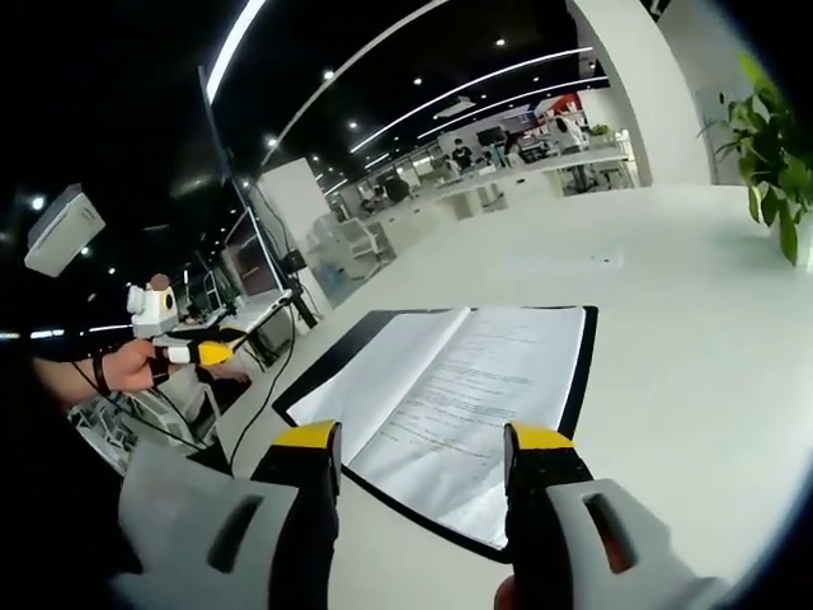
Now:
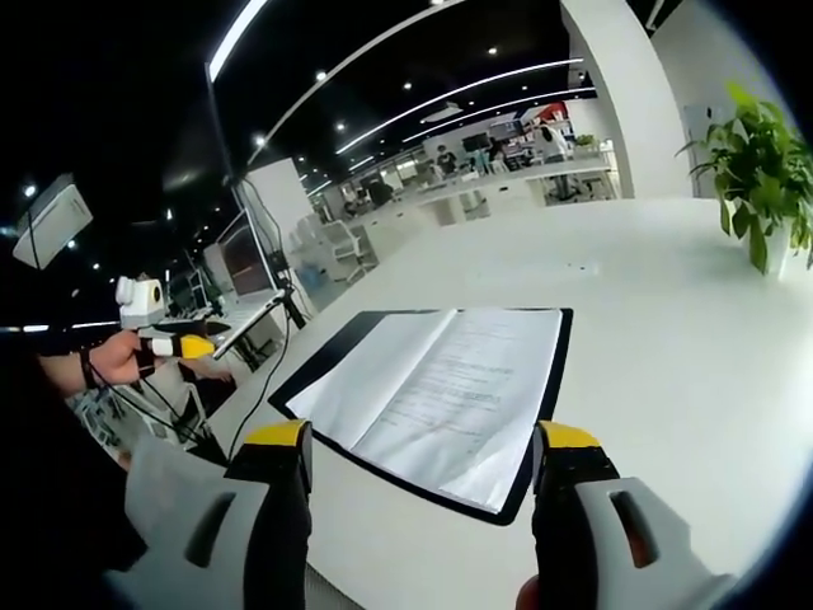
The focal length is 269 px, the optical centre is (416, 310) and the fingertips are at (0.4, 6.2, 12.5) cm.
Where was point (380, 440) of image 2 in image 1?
[378, 456]
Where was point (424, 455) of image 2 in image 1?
[425, 477]
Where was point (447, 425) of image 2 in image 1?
[452, 443]
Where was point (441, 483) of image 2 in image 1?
[442, 512]
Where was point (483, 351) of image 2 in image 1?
[497, 356]
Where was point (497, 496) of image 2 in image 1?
[504, 530]
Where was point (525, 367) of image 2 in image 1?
[544, 375]
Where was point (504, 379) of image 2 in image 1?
[520, 390]
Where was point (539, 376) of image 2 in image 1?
[560, 385]
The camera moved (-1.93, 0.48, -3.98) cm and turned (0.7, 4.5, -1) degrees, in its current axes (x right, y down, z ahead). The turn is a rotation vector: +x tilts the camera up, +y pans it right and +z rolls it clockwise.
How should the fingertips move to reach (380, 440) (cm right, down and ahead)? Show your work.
Same point in image 1: (378, 456)
Lens distortion: large, but it mostly cancels out here
Corrected for the turn = (378, 456) rotated by (-0.7, -4.5, 1) degrees = (353, 462)
Shift in x = 353 - 380 = -27 px
Pixels from centre = 353 - 416 = -63 px
Depth = (focal length · move right - pixels from centre · move ahead) / shift = (269 · (-1.93) - (-63) · (-3.98)) / (-27) = (-519.17 - 250.74) / (-27) = -769.91 / (-27) = 28.5 cm
Right of the camera ≈ -4.2 cm
Down from the camera ≈ 15.1 cm
From the fingertips = (right, down, depth) - fingertips = (-4.2, 15.1, 28.5) - (0.4, 6.2, 12.5) = (-4.6, 8.9, 16.0) cm
Between the fingers? no
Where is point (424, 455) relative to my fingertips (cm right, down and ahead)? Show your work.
Same point in image 1: (425, 477)
Lens distortion: too large to triangulate
Depth by eye ≈ 24.6 cm
Right of the camera ≈ 0.8 cm
Down from the camera ≈ 14.8 cm
From the fingertips = (right, down, depth) - fingertips = (0.8, 14.8, 24.6) - (0.4, 6.2, 12.5) = (0.4, 8.6, 12.1) cm
Between the fingers? no
